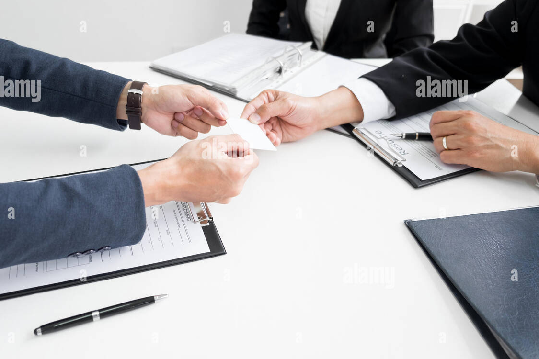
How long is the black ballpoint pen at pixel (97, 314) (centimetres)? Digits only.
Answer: 12.4
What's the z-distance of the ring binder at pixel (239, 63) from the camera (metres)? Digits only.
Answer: 0.913
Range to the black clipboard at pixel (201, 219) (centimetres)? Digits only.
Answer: 57.8
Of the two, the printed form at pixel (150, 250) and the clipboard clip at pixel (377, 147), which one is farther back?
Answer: clipboard clip
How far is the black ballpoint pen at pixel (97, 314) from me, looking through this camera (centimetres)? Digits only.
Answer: 47.2
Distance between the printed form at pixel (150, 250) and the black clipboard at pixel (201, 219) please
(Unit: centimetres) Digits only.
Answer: 7.0
